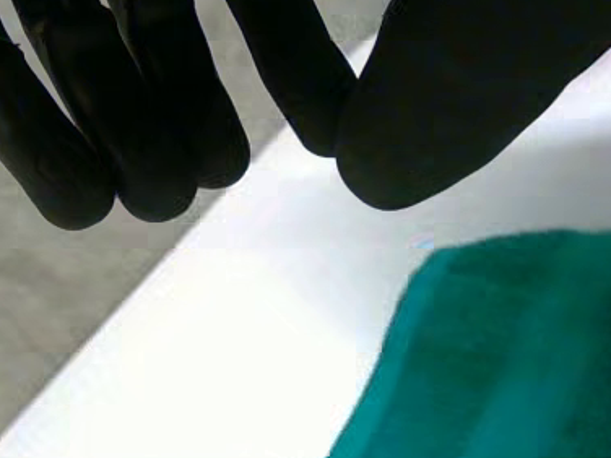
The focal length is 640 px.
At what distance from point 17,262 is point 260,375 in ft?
0.954

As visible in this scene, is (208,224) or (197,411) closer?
(197,411)

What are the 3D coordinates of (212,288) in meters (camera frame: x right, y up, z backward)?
(-0.086, -0.054, -0.580)

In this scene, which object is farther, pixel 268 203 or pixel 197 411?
pixel 268 203

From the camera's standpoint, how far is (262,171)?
2.437 feet

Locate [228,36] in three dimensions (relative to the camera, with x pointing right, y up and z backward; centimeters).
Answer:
(-9.4, 23.3, -76.6)

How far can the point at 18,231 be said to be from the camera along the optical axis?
58.6 cm

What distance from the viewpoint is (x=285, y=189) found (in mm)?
671

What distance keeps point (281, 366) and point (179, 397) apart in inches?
3.52

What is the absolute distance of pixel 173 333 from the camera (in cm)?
54.9

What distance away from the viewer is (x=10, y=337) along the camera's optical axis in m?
0.578

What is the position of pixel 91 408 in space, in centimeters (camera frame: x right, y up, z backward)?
(-17.9, -15.1, -51.8)

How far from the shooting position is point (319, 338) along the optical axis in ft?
1.452

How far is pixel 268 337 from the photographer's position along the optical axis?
47.2cm

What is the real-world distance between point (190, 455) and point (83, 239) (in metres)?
0.302

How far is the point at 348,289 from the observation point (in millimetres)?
468

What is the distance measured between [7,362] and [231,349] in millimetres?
246

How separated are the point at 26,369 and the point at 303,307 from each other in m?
0.297

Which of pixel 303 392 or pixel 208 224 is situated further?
pixel 208 224

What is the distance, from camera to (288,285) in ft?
1.696

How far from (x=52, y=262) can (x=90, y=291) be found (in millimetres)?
51
